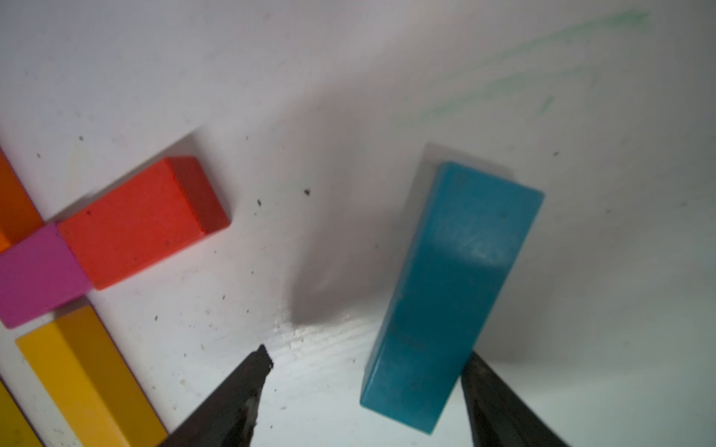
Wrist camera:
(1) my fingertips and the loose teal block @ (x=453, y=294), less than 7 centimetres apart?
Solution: Yes.
